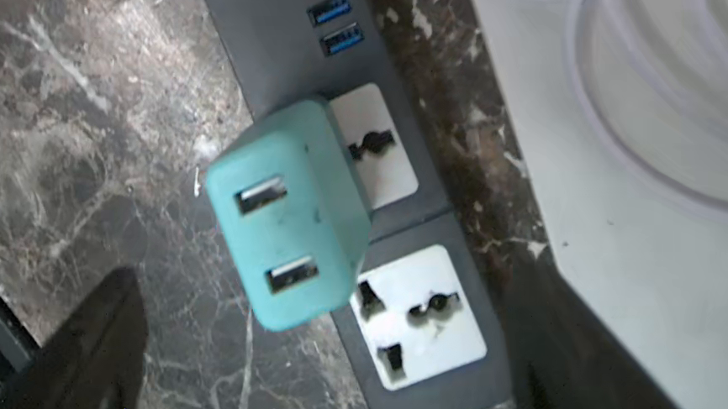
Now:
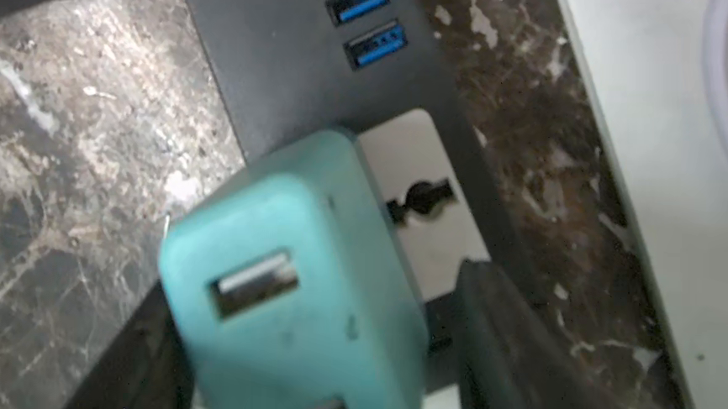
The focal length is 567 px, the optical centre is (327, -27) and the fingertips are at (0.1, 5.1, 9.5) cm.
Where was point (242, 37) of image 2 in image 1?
[247, 34]
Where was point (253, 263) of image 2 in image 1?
[260, 182]
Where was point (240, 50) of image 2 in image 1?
[245, 44]
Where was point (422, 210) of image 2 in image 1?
[374, 150]
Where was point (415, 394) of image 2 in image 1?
[355, 254]
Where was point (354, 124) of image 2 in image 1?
[326, 93]
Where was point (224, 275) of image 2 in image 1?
[244, 190]
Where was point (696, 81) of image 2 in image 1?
[560, 61]
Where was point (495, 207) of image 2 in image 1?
[426, 150]
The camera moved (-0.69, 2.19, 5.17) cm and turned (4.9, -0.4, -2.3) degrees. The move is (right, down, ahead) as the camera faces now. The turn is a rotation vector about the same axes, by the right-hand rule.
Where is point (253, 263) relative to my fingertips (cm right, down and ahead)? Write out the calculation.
Same point in image 1: (260, 182)
Lens distortion: small, but non-square pixels can throw off triangulation
Depth by eye ~ 7.5 cm
Right of the camera ~ -1.0 cm
Down from the camera ~ 3.6 cm
From the fingertips = (right, down, depth) - fingertips = (-1.0, 3.6, 7.5) - (0.1, 5.1, 9.5) = (-1.1, -1.5, -2.0) cm
Between the fingers? no
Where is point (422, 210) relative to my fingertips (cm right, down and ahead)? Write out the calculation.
Same point in image 1: (374, 150)
Lens distortion: small
Corrected for the turn = (374, 150) rotated by (-4.9, 0.4, 2.3) degrees = (371, 207)
Shift in x = 371 - 422 = -51 px
Pixels from centre = 371 - 327 = 44 px
Depth = (focal length * move right - pixels from centre * move ahead) / shift = (567 * (-0.69) - 44 * 5.17) / (-51) = (-391.23 - 227.48) / (-51) = -618.71 / (-51) = 12.1 cm
Right of the camera ~ 2.0 cm
Down from the camera ~ 4.7 cm
From the fingertips = (right, down, depth) - fingertips = (2.0, 4.7, 12.1) - (0.1, 5.1, 9.5) = (1.9, -0.4, 2.6) cm
Between the fingers? no
